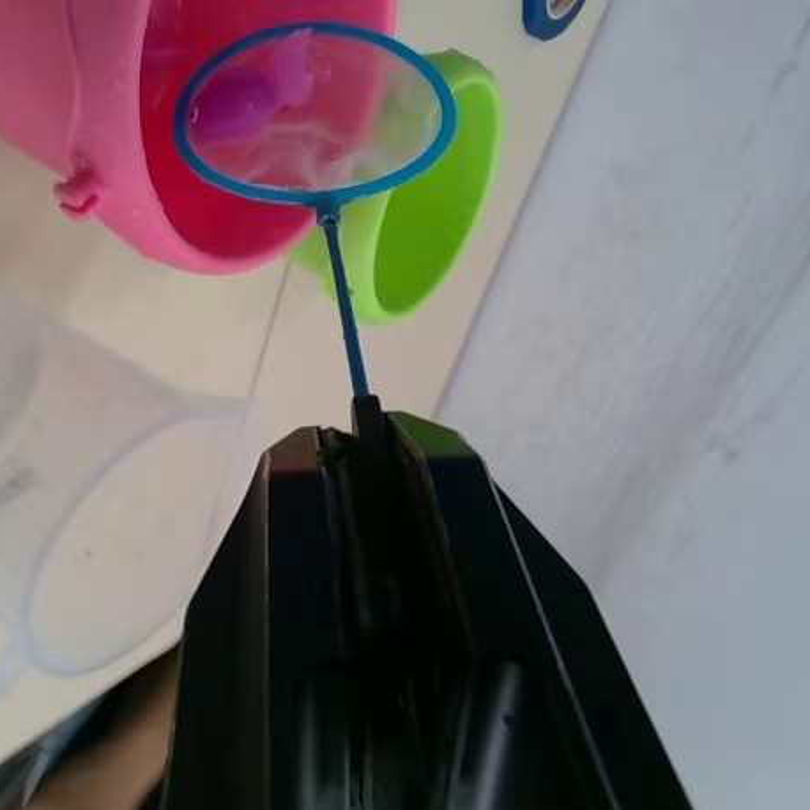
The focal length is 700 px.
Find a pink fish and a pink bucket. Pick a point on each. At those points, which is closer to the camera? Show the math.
Pink fish: at (237, 101), depth ~ 18.9 cm
Pink bucket: at (76, 80), depth ~ 14.6 cm
Compare the depths: 14.6 < 18.9
Closer to the camera: pink bucket
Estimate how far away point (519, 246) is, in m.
0.704
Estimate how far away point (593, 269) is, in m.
0.672
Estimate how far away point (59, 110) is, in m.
0.158
